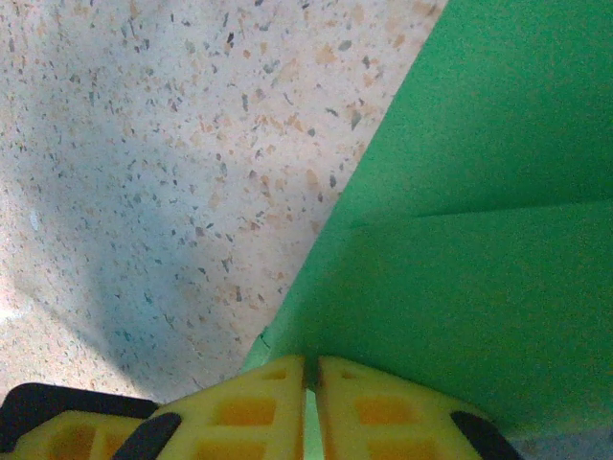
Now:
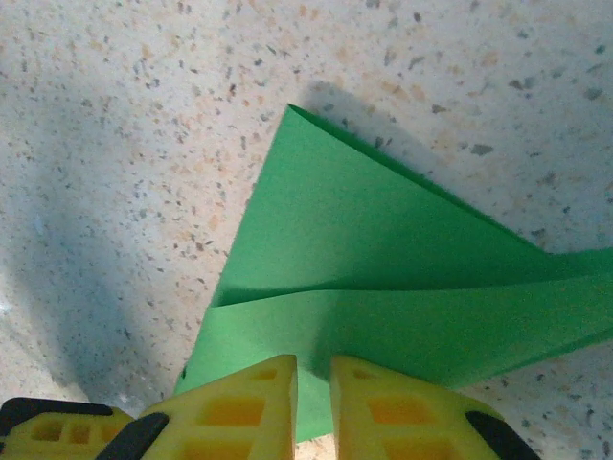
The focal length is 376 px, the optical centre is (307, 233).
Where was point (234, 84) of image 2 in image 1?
[232, 33]
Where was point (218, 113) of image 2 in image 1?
[215, 71]
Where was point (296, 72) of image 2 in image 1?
[305, 7]
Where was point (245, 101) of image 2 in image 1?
[246, 51]
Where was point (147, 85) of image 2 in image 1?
[137, 49]
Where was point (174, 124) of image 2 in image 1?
[167, 90]
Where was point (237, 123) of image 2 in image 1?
[236, 79]
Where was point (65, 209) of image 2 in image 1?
[59, 200]
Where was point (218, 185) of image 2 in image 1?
[218, 157]
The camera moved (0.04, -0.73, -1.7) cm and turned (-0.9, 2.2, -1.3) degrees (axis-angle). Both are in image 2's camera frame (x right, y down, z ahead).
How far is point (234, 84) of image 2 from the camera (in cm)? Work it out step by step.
Same point in image 1: (232, 33)
Lens distortion: small
With the camera's turn undone = (232, 33) rotated by (0.9, -2.2, 1.3) degrees = (221, 22)
Disparity in y = 22 - 84 = -62 px
Pixels from centre = 22 - 233 = -211 px
Depth = (focal length * move down - pixels from centre * move ahead) / disparity = (376 * (-0.73) - (-211) * (-1.7)) / (-62) = (-274.48 - 358.7) / (-62) = -633.18 / (-62) = 10.2 cm
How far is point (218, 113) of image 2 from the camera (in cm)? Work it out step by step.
Same point in image 1: (215, 71)
Lens distortion: small
With the camera's turn undone = (215, 71) rotated by (0.9, -2.2, 1.3) degrees = (203, 60)
Disparity in y = 60 - 113 = -53 px
Pixels from centre = 60 - 233 = -173 px
Depth = (focal length * move down - pixels from centre * move ahead) / disparity = (376 * (-0.73) - (-173) * (-1.7)) / (-53) = (-274.48 - 294.1) / (-53) = -568.58 / (-53) = 10.7 cm
